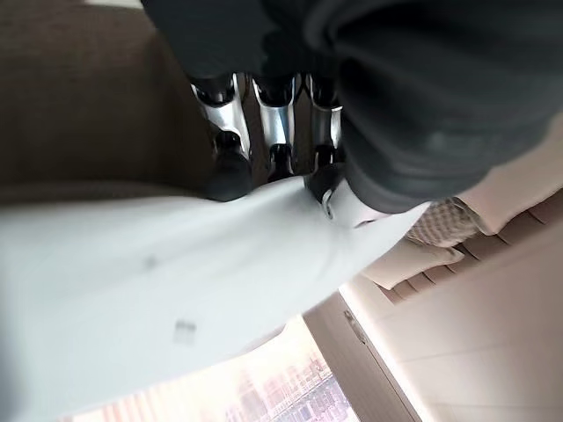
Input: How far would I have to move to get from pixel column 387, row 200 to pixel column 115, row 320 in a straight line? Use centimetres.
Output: 11.6 centimetres
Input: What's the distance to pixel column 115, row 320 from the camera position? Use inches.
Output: 4.5 inches
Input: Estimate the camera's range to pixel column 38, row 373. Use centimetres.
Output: 10.4 centimetres
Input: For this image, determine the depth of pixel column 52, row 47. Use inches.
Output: 7.2 inches
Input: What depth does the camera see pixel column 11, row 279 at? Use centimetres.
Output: 10.2 centimetres
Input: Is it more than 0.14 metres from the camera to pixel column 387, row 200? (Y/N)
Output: N
